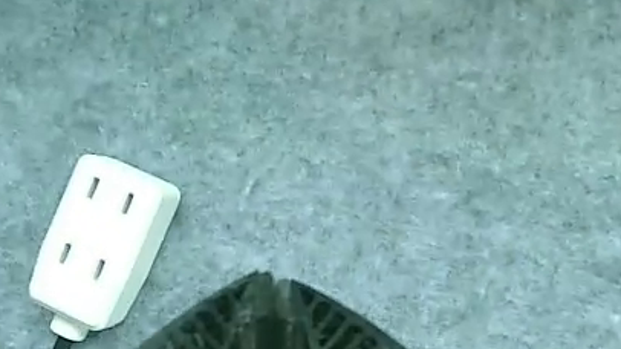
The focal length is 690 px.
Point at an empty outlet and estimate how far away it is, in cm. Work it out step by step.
Position in the image: (104, 242)
Edges: (61, 334), (133, 167)
Size in pixels = sqrt((133 - 61)^2 + (334 - 167)^2) = 182 px
Physical size ≈ 5.7 cm
Depth = focal length * physical size / size in pixels = 690 * 5.7 / 182 = 21.6 cm
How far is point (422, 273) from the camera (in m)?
0.221
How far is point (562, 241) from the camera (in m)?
0.219
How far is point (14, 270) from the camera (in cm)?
22.9
